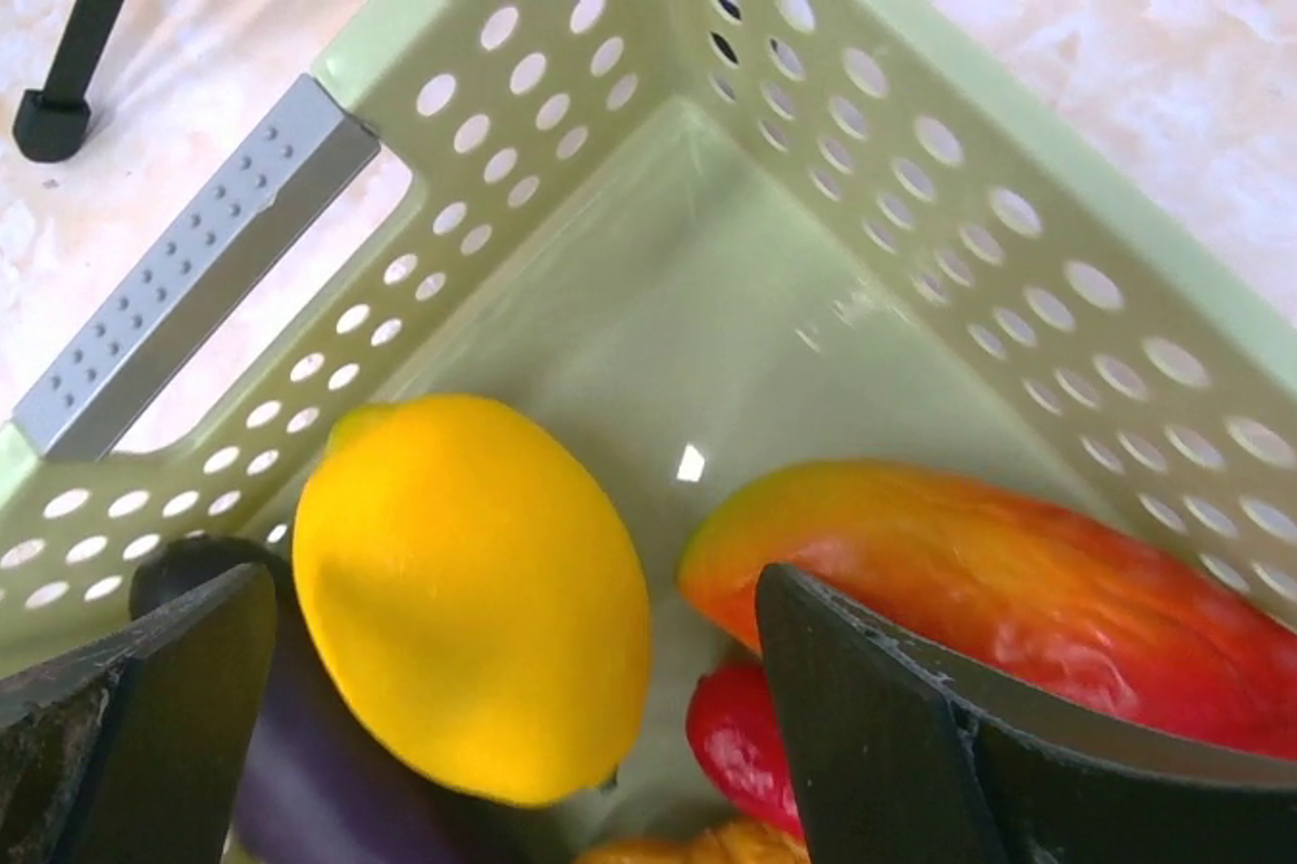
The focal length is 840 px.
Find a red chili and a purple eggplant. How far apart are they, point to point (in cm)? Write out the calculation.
Red chili: pixel (732, 730), depth: about 16.9 cm
Purple eggplant: pixel (376, 851), depth: about 17.1 cm
Gap in the image plane: about 7.7 cm
Depth gap = 17.1 - 16.9 = 0.2 cm
Straight-line distance = sqrt(gap in the image plane^2 + depth gap^2) = sqrt(7.7^2 + 0.2^2) = 7.7 cm
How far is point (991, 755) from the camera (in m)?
0.075
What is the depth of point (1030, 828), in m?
0.069
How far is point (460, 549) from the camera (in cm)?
14.9
